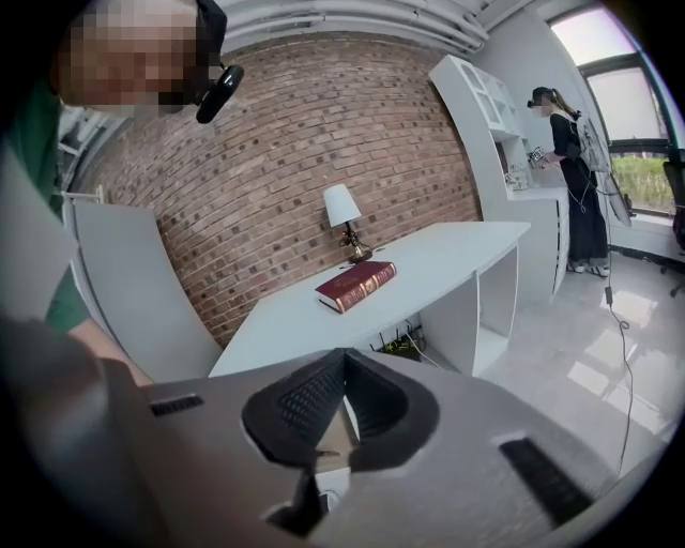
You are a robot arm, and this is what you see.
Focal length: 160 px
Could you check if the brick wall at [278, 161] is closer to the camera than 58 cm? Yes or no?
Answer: No
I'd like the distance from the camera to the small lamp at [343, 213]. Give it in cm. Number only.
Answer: 69.0
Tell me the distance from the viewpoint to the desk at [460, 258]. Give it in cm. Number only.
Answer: 43.0
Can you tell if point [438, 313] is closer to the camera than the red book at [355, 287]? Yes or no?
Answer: No
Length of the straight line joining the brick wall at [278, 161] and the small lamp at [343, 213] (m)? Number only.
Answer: 0.471
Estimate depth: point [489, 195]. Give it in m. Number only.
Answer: 0.882
